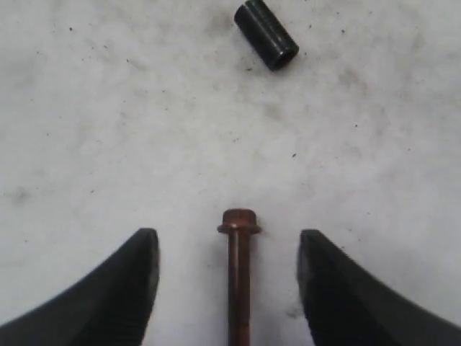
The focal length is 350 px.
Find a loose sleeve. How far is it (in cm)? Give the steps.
Pixel: (266, 34)
Edges: (250, 44), (279, 22)
Size in pixels = √((279 - 250)² + (44 - 22)²) = 36 px
Physical size ≈ 1.8 cm
Depth = focal length × physical size / size in pixels = 350 × 1.8 / 36 = 17.5 cm
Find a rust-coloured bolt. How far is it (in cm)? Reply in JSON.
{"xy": [238, 287], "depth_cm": 15.7}
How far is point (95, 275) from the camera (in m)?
0.085
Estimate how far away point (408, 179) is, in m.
0.177
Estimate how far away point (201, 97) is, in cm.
18.7
